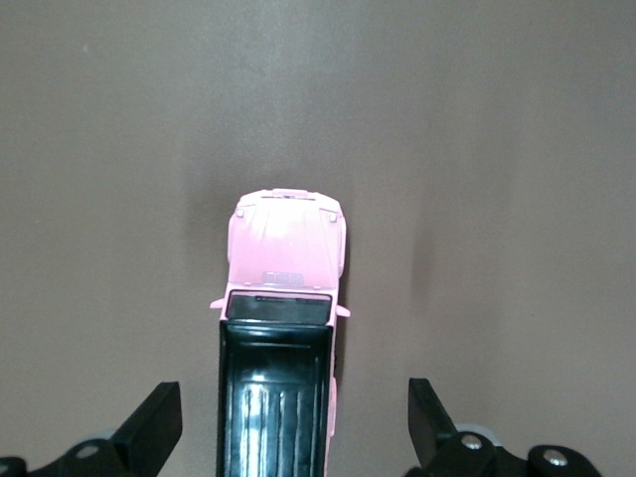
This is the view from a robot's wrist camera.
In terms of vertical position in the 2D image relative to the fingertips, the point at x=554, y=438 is further down.
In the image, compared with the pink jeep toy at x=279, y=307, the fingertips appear lower.
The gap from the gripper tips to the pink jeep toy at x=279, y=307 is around 39 millimeters.
